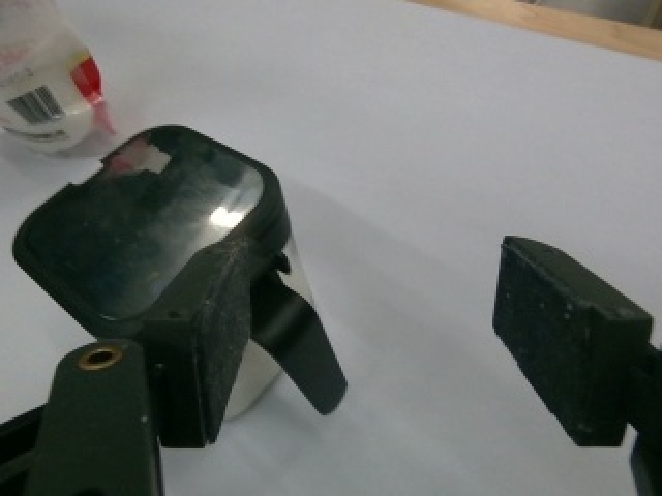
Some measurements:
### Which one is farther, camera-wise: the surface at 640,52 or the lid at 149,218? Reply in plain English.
The surface at 640,52 sits farther back.

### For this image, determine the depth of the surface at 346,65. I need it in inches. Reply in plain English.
13.5 inches from the camera.

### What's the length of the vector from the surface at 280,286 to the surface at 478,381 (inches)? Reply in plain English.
My estimate is 3.9 inches.

